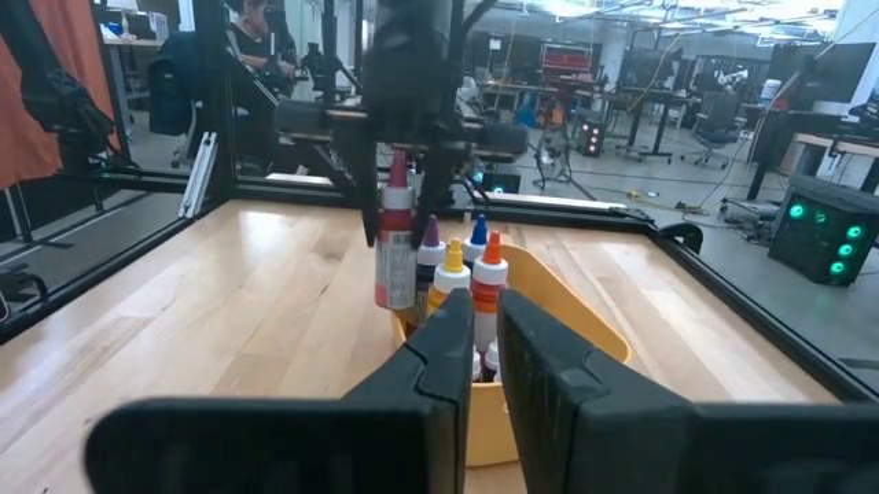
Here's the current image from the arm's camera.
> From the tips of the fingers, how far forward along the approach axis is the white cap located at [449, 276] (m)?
0.206
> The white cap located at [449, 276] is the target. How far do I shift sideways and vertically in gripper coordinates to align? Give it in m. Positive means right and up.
(-0.003, -0.082)
